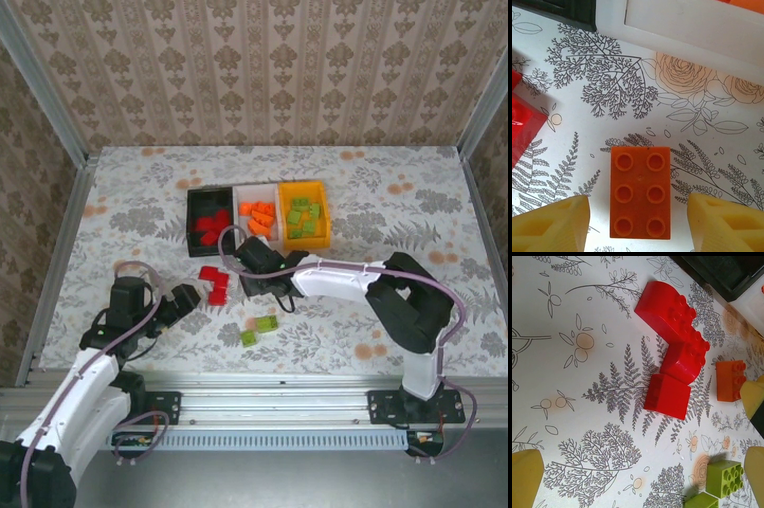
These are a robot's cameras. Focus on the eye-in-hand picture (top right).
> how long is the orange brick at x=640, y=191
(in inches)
About 1.8 in, I think.
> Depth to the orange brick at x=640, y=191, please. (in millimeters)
I'd say 103 mm.
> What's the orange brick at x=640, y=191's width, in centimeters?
Looks like 3.0 cm.
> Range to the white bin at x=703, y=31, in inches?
3.7 in.
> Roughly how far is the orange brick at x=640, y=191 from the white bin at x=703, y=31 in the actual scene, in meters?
It's about 0.082 m.
